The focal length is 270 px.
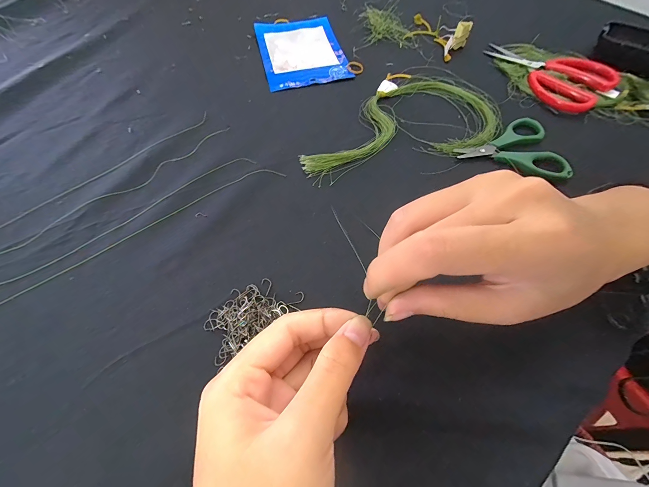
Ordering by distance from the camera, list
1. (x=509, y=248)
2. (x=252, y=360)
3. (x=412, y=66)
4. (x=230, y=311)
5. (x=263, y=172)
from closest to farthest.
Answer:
(x=509, y=248), (x=252, y=360), (x=230, y=311), (x=263, y=172), (x=412, y=66)

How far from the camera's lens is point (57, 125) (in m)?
0.289

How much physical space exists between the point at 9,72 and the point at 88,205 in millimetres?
258

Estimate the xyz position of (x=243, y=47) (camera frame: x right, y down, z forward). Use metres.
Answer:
(-0.103, -0.250, 0.351)

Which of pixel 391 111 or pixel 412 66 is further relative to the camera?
pixel 412 66

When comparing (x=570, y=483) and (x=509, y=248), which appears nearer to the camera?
(x=509, y=248)

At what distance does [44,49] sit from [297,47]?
1.055 feet

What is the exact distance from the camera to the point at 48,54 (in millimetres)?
344

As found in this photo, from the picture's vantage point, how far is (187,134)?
273 millimetres

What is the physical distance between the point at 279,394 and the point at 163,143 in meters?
0.257

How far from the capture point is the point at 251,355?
0.393 feet

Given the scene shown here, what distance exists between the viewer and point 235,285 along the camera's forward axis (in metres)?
0.202

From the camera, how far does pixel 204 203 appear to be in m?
0.240

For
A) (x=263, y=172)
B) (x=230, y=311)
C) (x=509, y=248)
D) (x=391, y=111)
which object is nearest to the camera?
(x=509, y=248)

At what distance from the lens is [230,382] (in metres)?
0.110

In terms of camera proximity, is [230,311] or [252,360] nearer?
[252,360]

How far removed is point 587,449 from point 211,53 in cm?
67.6

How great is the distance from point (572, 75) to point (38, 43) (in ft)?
2.144

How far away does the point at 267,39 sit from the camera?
35.5 cm

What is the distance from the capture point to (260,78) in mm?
319

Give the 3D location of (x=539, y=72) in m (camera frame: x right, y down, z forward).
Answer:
(0.243, -0.193, 0.310)

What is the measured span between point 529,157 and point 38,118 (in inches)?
19.56

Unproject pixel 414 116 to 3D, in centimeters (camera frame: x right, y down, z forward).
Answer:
(9.5, -13.4, 29.1)
